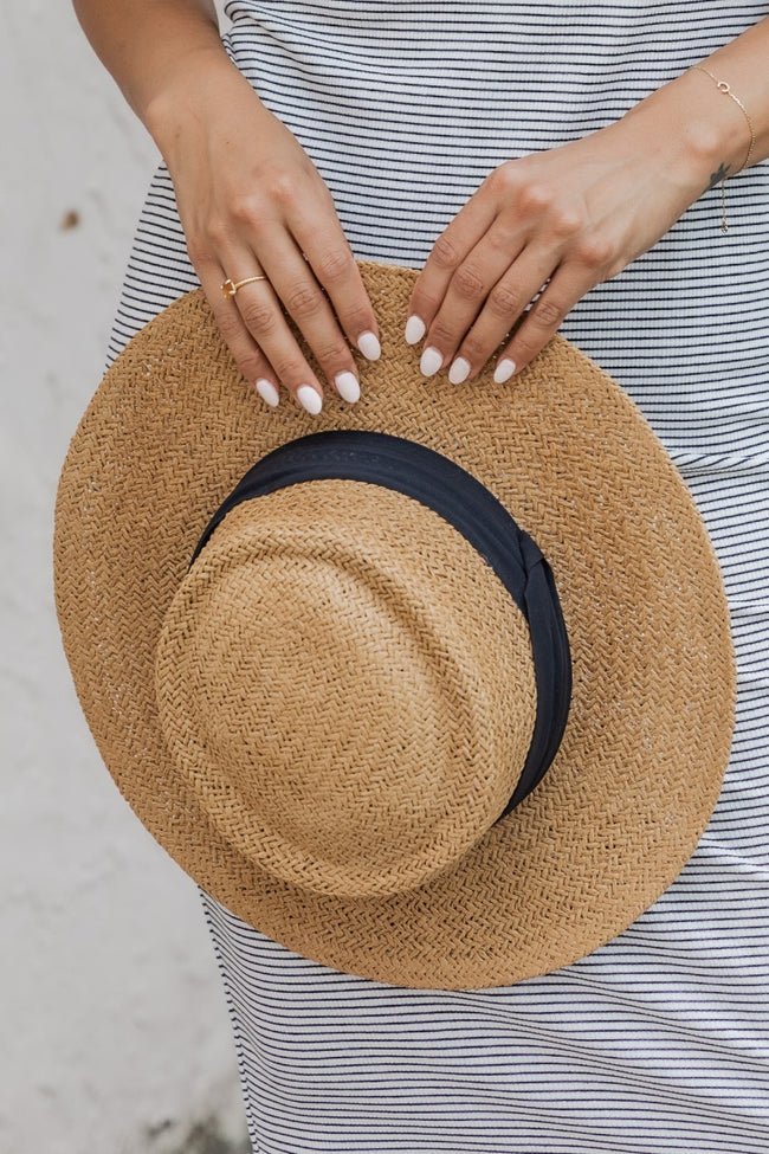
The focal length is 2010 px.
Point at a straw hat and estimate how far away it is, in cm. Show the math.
Location: (396, 645)
Edge pixels: (83, 414), (680, 864)
Apparent span = sqrt((680 - 83)**2 + (864 - 414)**2) = 748 px
Real span ~ 36.6 cm
Distance from the camera = focal length * real span / apparent span = 2010 * 36.6 / 748 = 98.4 cm
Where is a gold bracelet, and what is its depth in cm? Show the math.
Location: (753, 136)
Edge pixels: (725, 81), (728, 229)
Apparent span = sqrt((728 - 725)**2 + (229 - 81)**2) = 148 px
Real span ~ 7.2 cm
Distance from the camera = focal length * real span / apparent span = 2010 * 7.2 / 148 = 97.8 cm
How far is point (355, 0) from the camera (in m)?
1.067
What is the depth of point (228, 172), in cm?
101.9
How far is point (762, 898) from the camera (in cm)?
105.7
